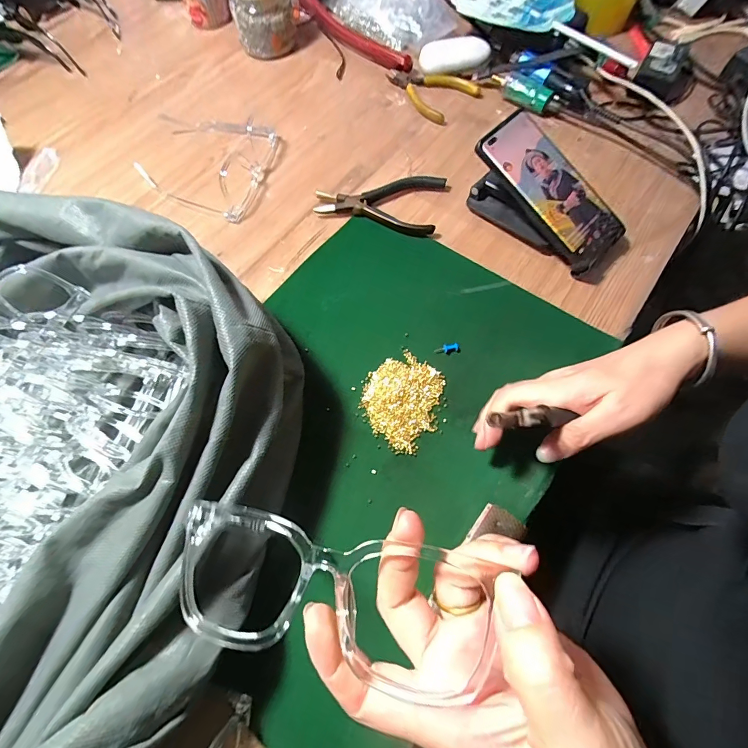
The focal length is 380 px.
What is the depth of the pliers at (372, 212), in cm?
43.8
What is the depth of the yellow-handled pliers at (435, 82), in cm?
51.6
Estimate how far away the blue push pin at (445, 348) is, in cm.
36.0
